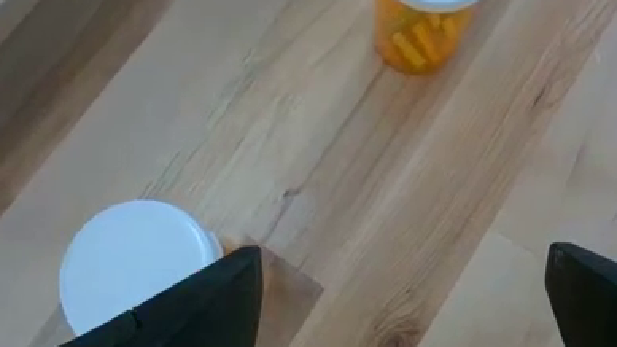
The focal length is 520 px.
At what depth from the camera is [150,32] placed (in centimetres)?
24.6

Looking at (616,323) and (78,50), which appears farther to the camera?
(78,50)

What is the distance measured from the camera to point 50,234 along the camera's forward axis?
0.748 ft

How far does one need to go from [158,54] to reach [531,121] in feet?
0.565

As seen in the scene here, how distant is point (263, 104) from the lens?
23.4 centimetres

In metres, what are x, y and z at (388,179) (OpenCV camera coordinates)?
(0.035, 0.002, 0.222)

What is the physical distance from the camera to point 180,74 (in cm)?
24.0

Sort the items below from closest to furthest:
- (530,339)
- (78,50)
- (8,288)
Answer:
1. (530,339)
2. (8,288)
3. (78,50)

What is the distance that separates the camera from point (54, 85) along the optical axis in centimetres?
24.3

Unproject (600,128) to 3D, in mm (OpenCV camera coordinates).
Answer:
(131, -20, 219)

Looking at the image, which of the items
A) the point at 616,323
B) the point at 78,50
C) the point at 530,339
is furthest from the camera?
the point at 78,50

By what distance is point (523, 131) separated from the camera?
0.221 meters

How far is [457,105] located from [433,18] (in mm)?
61

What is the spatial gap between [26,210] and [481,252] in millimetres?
195

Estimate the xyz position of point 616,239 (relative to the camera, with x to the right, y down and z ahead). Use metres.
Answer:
(0.132, 0.028, 0.208)

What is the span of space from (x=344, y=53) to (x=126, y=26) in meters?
0.102

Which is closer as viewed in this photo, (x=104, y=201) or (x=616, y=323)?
(x=616, y=323)

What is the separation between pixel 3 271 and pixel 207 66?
4.79 inches

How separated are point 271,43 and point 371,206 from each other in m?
0.088

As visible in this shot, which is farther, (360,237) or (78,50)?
(78,50)

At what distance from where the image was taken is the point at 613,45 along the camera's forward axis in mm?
227

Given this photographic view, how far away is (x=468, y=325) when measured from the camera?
0.674 feet

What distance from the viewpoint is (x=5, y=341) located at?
0.220 meters
